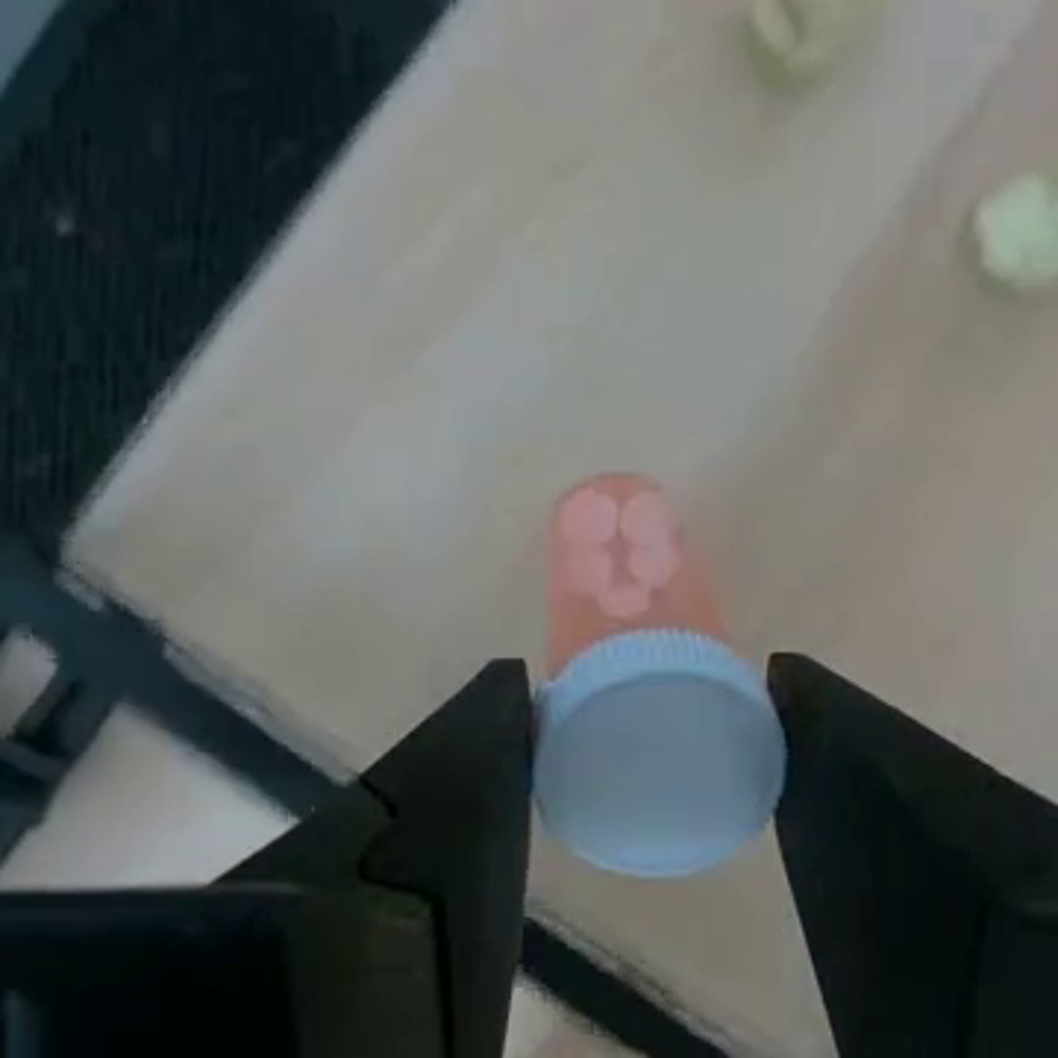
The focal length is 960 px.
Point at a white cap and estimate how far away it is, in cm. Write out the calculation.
Pixel: (659, 762)
Edge pixels: (659, 630), (659, 877)
Apparent span = 877 - 630 = 247 px
True span ≈ 2.5 cm
Depth = focal length × true span / apparent span = 960 × 2.5 / 247 = 9.7 cm
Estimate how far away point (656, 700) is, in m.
0.091
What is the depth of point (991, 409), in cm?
18.8
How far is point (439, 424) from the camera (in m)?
0.183
